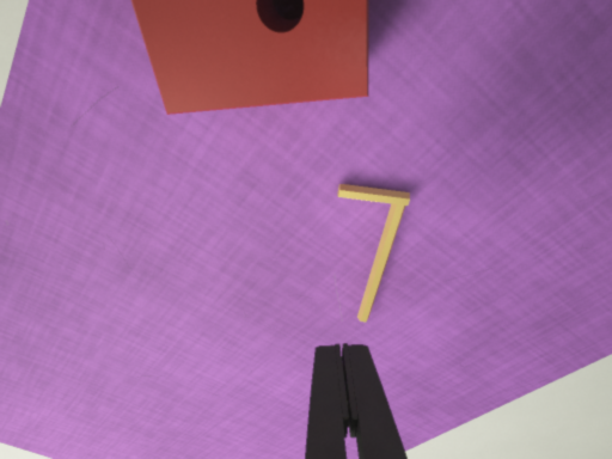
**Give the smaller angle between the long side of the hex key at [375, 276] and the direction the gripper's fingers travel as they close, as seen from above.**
82°.

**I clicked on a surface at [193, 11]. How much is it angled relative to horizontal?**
0°.

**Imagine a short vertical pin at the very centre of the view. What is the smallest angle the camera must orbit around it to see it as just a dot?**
35°.

